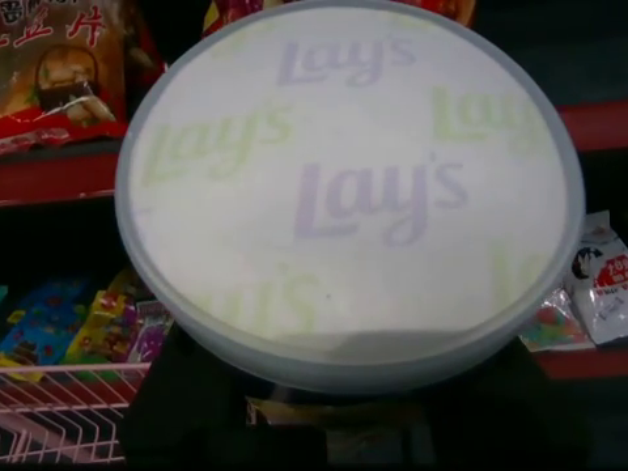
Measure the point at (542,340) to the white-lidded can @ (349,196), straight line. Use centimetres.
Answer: 70.4
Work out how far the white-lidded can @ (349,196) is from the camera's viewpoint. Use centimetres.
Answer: 7.0
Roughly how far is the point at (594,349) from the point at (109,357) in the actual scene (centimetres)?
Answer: 76.0
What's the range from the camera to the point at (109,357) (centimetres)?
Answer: 68.0
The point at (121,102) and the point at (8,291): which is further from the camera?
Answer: point at (8,291)
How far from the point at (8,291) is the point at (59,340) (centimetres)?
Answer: 24.1
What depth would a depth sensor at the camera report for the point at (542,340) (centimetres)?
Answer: 66.1
